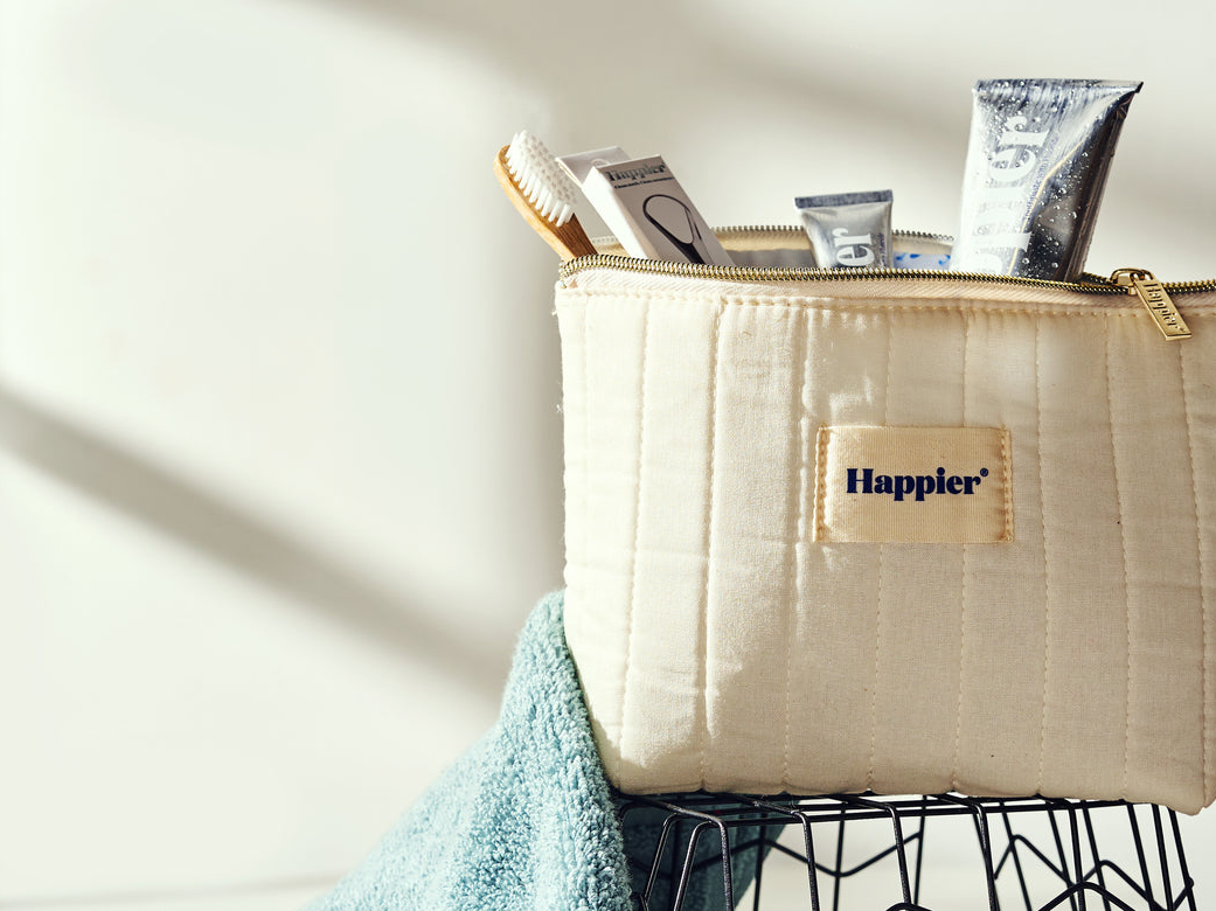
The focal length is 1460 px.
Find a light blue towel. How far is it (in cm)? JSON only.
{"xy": [522, 815], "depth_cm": 45.1}
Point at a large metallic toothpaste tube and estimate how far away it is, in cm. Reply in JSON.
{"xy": [1037, 173], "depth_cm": 45.4}
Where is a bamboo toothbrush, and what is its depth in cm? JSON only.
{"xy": [542, 194], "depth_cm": 44.8}
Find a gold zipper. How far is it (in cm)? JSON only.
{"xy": [826, 275], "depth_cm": 43.1}
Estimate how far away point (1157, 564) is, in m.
0.427
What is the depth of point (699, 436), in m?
0.428
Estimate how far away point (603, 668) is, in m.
0.441
